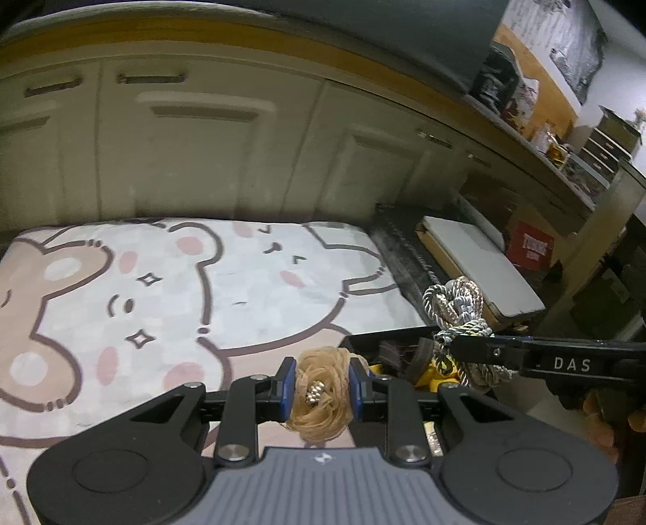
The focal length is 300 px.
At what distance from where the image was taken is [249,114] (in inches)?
15.65

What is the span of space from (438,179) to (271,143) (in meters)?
0.400

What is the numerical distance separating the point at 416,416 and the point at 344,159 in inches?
20.90

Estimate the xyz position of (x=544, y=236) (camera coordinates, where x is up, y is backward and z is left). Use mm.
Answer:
(159, -641, -588)

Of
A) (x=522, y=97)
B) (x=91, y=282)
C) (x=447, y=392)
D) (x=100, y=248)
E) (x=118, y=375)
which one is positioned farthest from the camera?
(x=522, y=97)

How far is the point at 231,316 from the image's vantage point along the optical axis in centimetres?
37.9

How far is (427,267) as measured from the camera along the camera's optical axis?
504mm

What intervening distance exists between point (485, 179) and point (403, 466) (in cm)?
82.5

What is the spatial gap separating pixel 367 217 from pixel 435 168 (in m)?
0.197

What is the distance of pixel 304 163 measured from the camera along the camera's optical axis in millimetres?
503

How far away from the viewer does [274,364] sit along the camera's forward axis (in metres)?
0.353

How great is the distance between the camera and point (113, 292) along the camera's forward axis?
334mm

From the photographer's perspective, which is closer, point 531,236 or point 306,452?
point 306,452

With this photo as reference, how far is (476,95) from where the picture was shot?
542mm

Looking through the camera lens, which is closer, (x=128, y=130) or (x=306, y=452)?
(x=306, y=452)

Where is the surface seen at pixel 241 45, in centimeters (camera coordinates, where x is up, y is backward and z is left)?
(33.5, -28.8, 10.9)

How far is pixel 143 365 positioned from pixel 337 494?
0.319 m

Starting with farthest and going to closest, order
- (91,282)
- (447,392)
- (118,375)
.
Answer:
(91,282), (118,375), (447,392)

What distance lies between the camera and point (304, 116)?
0.431m

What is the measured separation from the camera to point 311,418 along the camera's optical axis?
133 mm

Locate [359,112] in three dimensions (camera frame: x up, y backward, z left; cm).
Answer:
(31.9, -45.2, -6.1)

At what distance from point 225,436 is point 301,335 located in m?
0.333

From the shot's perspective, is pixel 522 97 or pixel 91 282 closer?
pixel 91 282
